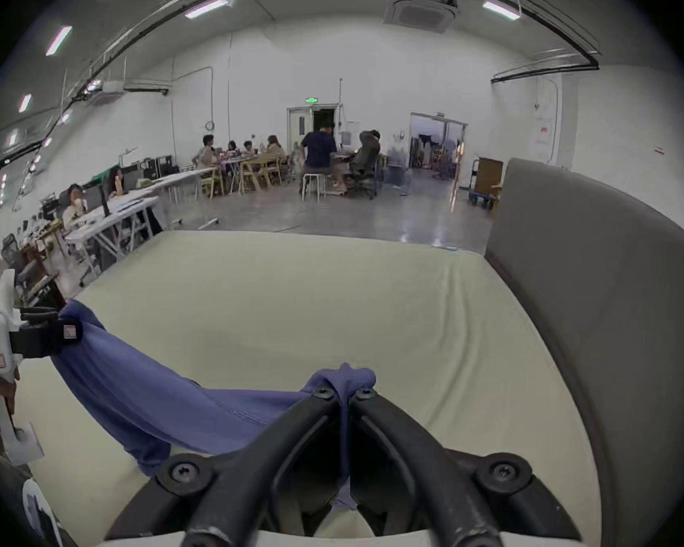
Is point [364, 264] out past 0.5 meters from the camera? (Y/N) Y
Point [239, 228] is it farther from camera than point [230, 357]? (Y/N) Y
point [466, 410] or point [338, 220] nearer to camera point [466, 410]
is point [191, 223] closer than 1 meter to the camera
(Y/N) N
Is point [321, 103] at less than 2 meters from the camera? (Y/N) N
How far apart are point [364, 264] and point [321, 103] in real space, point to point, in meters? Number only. 6.47
